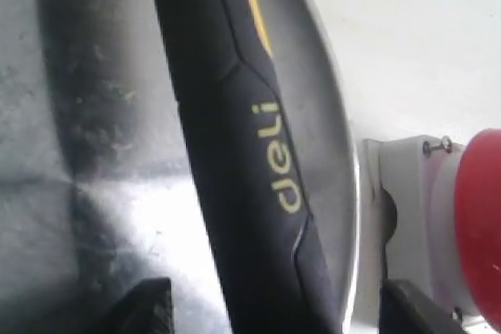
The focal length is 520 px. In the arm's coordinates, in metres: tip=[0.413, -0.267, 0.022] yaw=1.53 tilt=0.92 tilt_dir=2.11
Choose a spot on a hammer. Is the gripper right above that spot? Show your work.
Hammer: at (257, 182)
Going straight down, the gripper lands at: (181, 300)
Error right in the picture: about -0.024 m (measured in the arm's xy plane; from this camera angle, the point appears right of the landing spot)
Error up in the picture: about 0.028 m
Picture right, in the arm's axes = (cos(yaw), sin(yaw)) = (cos(1.53), sin(1.53)) = (0.041, 0.999)
Picture up, in the arm's axes = (-sin(yaw), cos(yaw)) = (-0.999, 0.041)
Move = error right * picture right + error up * picture up = -0.024 * (0.041, 0.999) + 0.028 * (-0.999, 0.041) = (-0.029, -0.023) m
Target = tip + move = (0.413, -0.267) + (-0.029, -0.023) = (0.384, -0.290) m
Length of the move = sqrt((-0.029)^2 + (-0.023)^2) = 0.037 m
Lined up (within 0.02 m)? 0.037 >= 0.02, so no
